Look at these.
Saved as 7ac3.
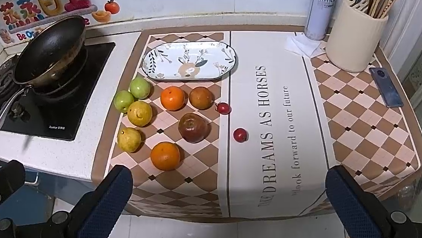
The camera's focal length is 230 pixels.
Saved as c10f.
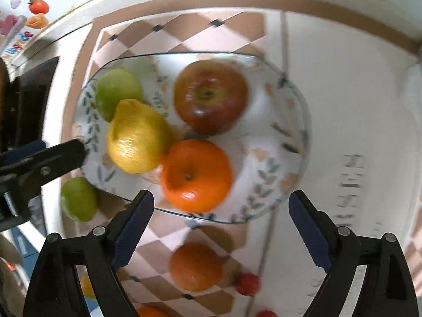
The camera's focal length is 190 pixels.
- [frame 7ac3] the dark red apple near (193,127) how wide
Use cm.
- ~6.8 cm
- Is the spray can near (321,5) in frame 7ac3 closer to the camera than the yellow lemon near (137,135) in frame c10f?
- nope
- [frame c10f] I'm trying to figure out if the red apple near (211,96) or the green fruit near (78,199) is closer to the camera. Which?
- the red apple
